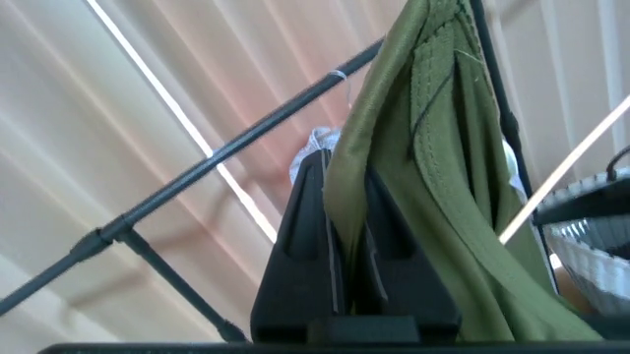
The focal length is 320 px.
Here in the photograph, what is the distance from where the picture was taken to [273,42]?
0.69 meters

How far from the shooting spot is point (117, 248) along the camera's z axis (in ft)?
2.36

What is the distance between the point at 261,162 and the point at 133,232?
31.4cm

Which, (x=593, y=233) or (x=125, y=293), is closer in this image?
(x=125, y=293)

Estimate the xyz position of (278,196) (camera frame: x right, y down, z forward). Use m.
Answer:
(-0.074, 0.047, 0.767)

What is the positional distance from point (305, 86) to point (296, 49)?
8.0 centimetres

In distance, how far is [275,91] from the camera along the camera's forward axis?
2.310 ft

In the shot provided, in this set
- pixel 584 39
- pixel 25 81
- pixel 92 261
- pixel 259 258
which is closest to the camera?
pixel 25 81

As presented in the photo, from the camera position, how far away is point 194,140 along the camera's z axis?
0.66m

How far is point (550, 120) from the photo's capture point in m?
1.06

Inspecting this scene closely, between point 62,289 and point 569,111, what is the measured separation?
4.875 ft

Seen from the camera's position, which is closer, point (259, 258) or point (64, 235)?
point (64, 235)

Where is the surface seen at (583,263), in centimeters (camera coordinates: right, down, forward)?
(69.5, 22.2, 82.6)

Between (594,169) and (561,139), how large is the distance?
0.26 metres

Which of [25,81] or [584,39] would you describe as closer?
[25,81]

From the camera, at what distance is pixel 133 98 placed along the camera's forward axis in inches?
23.93

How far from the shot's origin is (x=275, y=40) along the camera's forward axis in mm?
688

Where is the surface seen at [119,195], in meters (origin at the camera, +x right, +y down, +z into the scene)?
(-0.376, 0.038, 0.649)

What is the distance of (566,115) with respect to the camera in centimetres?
108.0

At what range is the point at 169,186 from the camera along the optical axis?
20.25 inches

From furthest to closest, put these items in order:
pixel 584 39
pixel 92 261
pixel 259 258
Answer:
1. pixel 584 39
2. pixel 259 258
3. pixel 92 261

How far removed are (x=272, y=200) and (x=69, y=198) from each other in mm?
390

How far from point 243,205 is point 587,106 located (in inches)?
46.94
